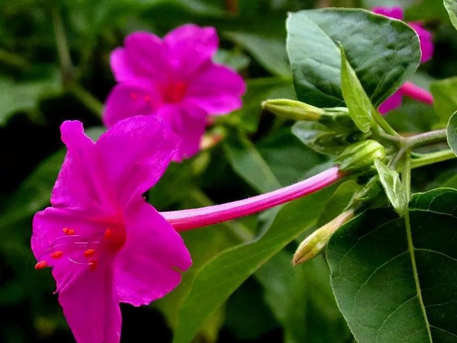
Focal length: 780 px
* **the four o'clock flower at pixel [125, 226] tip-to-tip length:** 2.0 inches
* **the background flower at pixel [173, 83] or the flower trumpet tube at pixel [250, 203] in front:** the flower trumpet tube
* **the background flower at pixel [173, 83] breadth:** 1.2 inches
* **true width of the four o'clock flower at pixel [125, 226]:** 1.2 inches
